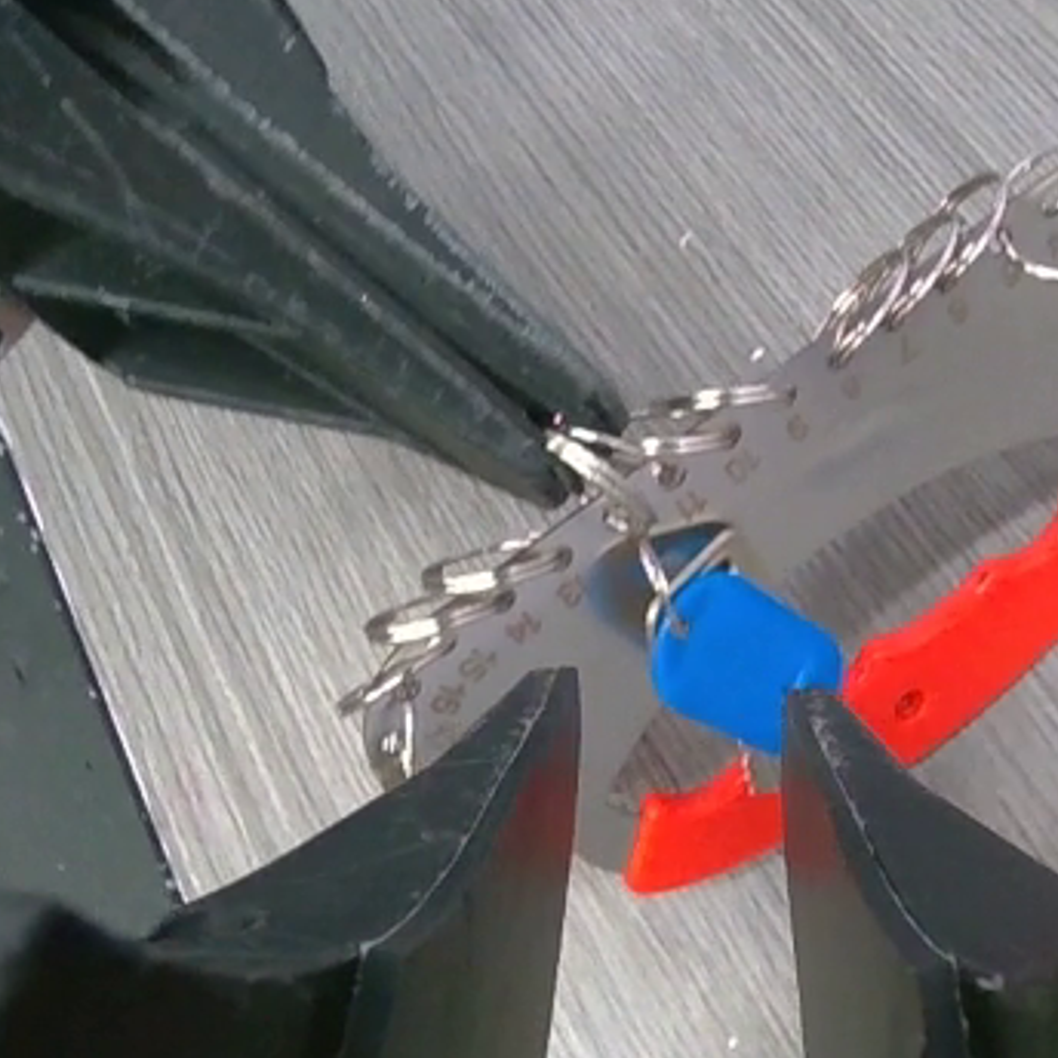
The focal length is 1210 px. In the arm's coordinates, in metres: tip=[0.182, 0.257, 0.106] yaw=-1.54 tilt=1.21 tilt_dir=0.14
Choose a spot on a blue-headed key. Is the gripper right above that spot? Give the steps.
Blue-headed key: at (733, 650)
Where the gripper would land: (730, 755)
Error right in the picture ~ 0.002 m
Error up in the picture ~ 0.014 m
Picture right, in the arm's axes = (cos(yaw), sin(yaw)) = (cos(-1.54), sin(-1.54)) = (0.031, -1.000)
Picture up, in the arm's axes = (-sin(yaw), cos(yaw)) = (1.000, 0.031)
Move = error right * picture right + error up * picture up = 0.002 * (0.031, -1.000) + 0.014 * (1.000, 0.031) = (0.014, -0.002) m
Target = tip + move = (0.182, 0.257) + (0.014, -0.002) = (0.196, 0.255) m
Distance to move = sqrt(0.014**2 + (-0.002)**2) = 0.014 m
Lined up (within 0.02 m)? 0.014 < 0.02, so yes
